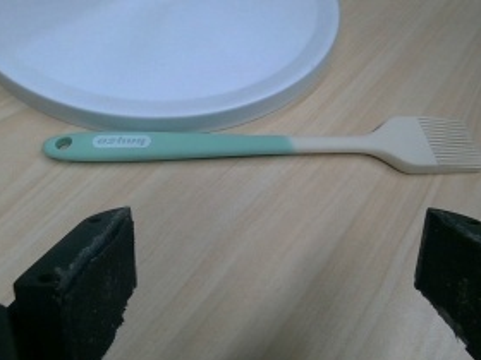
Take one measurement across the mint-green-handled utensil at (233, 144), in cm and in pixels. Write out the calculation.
Physical size: about 20.2 cm
Edges: (43, 144), (473, 144)
Size in pixels = 473 - 43 = 430 px
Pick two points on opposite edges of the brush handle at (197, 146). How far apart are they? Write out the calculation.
Physical size: about 10.9 cm
Edges: (43, 146), (292, 146)
Size in pixels = 292 - 43 = 249 px
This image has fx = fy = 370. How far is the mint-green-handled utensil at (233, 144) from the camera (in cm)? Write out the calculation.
Depth = focal length * physical size / size in pixels = 370 * 20.2 / 430 = 17.4 cm
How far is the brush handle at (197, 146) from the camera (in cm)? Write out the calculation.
Depth = focal length * physical size / size in pixels = 370 * 10.9 / 249 = 16.2 cm
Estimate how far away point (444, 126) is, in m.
0.188
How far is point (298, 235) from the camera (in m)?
0.157
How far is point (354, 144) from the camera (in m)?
0.176
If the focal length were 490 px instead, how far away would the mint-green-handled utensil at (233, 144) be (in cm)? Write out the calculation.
Depth = focal length * physical size / size in pixels = 490 * 20.2 / 430 = 23.0 cm
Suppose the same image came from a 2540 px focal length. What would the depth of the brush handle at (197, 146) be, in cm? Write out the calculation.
Depth = focal length * physical size / size in pixels = 2540 * 10.9 / 249 = 111.2 cm
